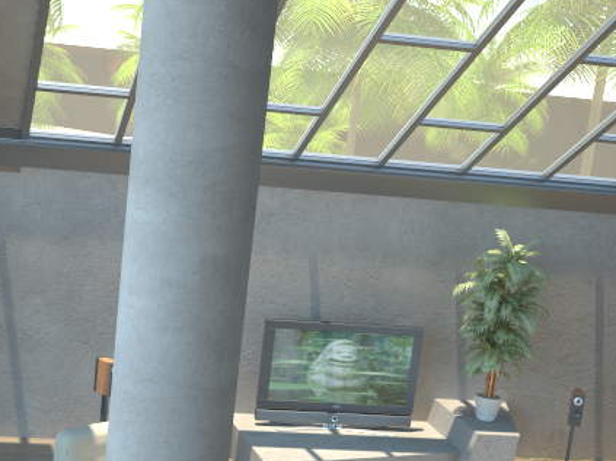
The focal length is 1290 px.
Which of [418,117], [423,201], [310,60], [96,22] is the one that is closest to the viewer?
[96,22]

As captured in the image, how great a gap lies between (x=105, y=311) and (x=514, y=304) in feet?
12.8

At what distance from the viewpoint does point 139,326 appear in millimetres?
3712

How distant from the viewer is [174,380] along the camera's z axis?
3699 mm

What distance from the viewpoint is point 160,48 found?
142 inches

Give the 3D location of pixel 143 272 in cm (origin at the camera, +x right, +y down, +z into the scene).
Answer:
(-47, 12, 369)

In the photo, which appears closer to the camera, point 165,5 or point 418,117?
point 165,5

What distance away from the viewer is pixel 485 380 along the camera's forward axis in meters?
13.3

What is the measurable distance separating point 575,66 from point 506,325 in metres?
3.42

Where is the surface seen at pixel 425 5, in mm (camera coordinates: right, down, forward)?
(773, -1486, 8874)

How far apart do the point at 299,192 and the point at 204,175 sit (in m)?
8.91

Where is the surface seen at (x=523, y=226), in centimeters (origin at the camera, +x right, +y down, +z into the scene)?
(214, -3, 1316)

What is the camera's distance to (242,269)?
377 cm

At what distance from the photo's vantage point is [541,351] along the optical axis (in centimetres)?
1343

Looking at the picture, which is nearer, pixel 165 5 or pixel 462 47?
pixel 165 5

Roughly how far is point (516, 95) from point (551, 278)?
9.13 ft

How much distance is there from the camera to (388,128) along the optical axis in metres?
10.7

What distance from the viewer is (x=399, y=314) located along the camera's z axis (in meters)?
13.0

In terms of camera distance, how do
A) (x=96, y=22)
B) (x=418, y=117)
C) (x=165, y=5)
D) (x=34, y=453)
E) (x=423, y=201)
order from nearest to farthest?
(x=165, y=5), (x=96, y=22), (x=418, y=117), (x=34, y=453), (x=423, y=201)

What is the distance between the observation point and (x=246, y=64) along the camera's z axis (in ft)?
11.9

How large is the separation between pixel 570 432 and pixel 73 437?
556 cm

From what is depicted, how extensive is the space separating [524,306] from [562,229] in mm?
1214

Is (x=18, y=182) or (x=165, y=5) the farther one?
(x=18, y=182)
